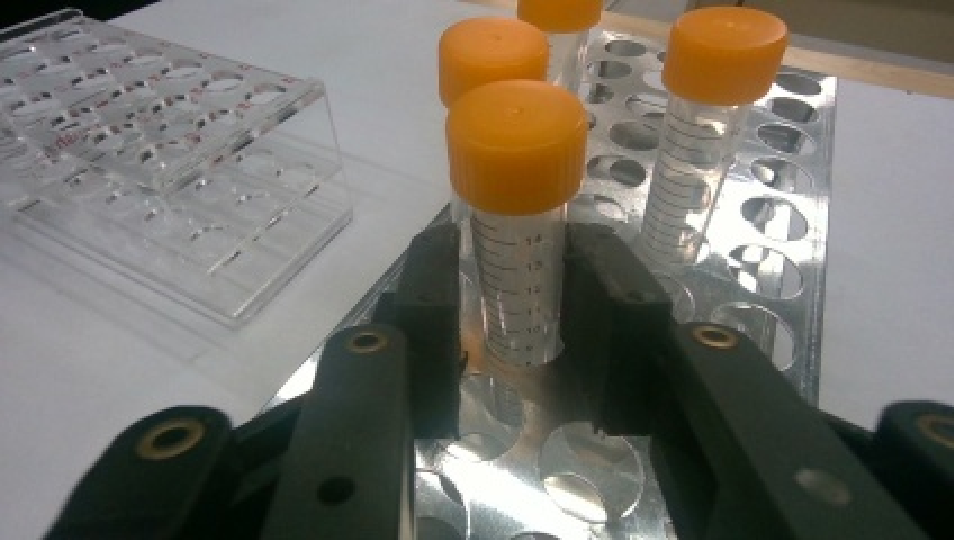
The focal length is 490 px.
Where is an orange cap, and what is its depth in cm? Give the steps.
Position in the image: (727, 39)
Endpoints: (668, 43), (776, 66)
Span in pixels = sqrt((776 - 668)^2 + (66 - 43)^2) = 110 px
True span ≈ 2.0 cm
Distance = focal length * true span / span in pixels = 490 * 2.0 / 110 = 8.9 cm
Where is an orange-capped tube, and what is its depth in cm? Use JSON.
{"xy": [518, 129], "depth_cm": 6.1}
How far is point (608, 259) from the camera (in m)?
0.08
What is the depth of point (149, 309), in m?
0.21
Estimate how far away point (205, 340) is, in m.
0.20
